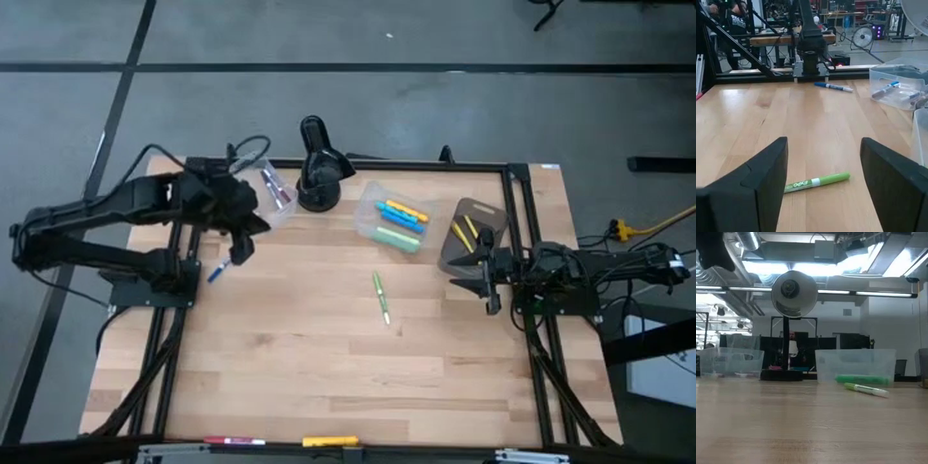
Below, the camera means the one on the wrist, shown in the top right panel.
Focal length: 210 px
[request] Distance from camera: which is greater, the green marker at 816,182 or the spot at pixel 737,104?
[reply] Farther: the spot at pixel 737,104
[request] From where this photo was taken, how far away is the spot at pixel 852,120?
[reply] About 19.3 inches.
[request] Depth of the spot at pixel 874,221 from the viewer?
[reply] It's about 10.0 inches away.
